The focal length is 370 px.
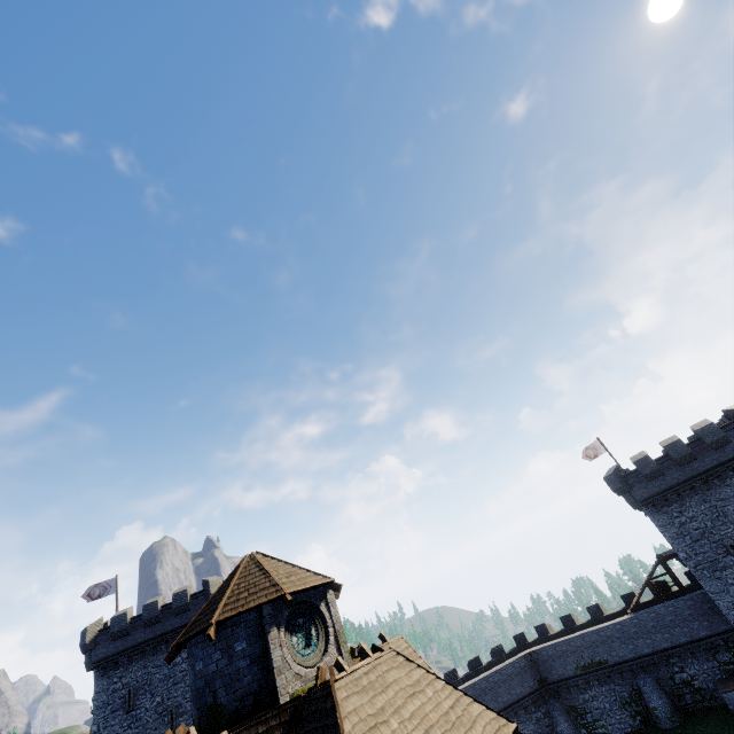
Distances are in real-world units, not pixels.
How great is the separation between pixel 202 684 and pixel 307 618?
373 cm

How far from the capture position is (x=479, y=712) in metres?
11.6

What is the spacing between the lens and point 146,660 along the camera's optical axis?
31.5 meters

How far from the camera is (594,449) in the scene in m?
39.0

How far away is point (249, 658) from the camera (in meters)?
11.8

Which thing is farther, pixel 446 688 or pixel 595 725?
pixel 595 725

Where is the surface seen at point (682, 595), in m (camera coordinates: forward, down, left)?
(33.00, 20.57, -28.41)

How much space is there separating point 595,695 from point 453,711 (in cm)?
3318

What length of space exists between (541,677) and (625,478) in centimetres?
2076

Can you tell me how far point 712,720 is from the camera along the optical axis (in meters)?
26.8

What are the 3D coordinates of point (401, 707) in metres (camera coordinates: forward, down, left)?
(10.64, 9.86, -1.01)

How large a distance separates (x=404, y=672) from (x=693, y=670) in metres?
33.5

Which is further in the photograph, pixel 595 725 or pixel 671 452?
pixel 595 725

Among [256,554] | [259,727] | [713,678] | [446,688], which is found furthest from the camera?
[713,678]

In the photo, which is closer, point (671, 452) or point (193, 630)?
point (193, 630)

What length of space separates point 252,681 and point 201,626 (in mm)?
2509

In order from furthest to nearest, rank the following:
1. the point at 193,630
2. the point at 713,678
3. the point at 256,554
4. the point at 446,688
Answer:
the point at 713,678, the point at 256,554, the point at 193,630, the point at 446,688

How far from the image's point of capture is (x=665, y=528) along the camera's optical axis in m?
29.6

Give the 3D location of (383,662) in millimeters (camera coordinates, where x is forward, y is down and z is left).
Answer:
(11938, 9606, -541)

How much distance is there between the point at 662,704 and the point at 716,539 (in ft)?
46.2

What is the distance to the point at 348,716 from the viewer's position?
9703mm

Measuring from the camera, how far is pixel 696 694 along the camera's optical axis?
94.5ft

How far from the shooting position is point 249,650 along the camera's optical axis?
11.9m
